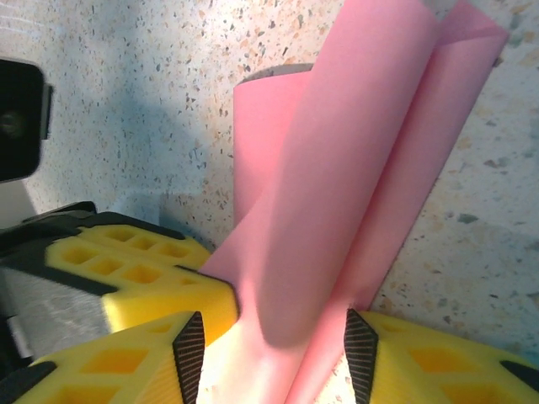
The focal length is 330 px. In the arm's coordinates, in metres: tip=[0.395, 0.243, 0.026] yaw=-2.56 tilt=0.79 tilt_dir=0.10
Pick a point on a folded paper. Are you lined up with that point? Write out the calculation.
Folded paper: at (337, 168)
Spot straight below the gripper: (289, 320)
Offset right in the picture ≈ 0.017 m
Offset up in the picture ≈ 0.045 m
Picture right, in the arm's axes = (cos(yaw), sin(yaw)) = (cos(-2.56), sin(-2.56)) = (-0.836, -0.549)
Picture up, in the arm's axes = (-sin(yaw), cos(yaw)) = (0.549, -0.836)
Move = offset right × picture right + offset up × picture up = 0.017 × (-0.836, -0.549) + 0.045 × (0.549, -0.836) = (0.010, -0.047) m
Target = tip + move = (0.395, 0.243) + (0.010, -0.047) = (0.405, 0.196) m
Length of the move = √(0.010² + (-0.047)²) = 0.048 m
Lined up (within 0.02 m)? 0.048 ≥ 0.02, so no
